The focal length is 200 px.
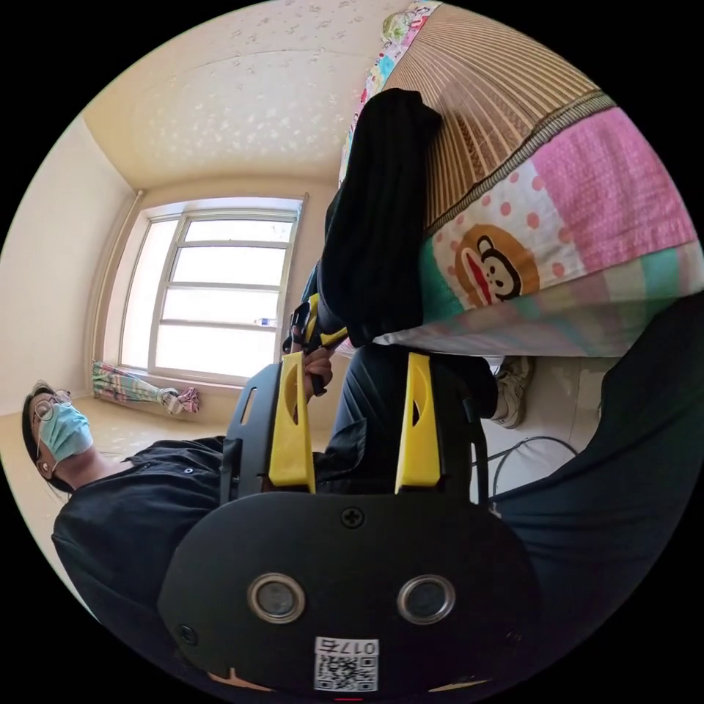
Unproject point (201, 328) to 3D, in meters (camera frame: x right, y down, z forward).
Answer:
(-1.517, -0.319, 1.736)

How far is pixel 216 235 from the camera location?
5.776 feet

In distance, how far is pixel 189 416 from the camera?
1537mm

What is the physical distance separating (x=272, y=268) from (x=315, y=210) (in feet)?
2.406

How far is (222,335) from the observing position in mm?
1792

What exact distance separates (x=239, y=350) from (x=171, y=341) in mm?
822

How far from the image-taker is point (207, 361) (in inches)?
69.41

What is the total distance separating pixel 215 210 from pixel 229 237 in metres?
0.453

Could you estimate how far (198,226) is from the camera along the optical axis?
1701 millimetres

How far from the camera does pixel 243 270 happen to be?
72.02 inches

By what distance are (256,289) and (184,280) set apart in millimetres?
893

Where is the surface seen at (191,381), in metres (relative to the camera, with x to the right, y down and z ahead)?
(-1.542, 0.206, 1.624)

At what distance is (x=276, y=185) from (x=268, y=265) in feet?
2.980

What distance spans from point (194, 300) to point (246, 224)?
1.024m

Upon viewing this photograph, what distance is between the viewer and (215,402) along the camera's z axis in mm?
1625

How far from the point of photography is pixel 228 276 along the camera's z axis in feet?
5.885

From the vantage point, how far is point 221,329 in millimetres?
1788

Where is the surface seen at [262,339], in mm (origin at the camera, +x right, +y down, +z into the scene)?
(-857, -207, 1879)
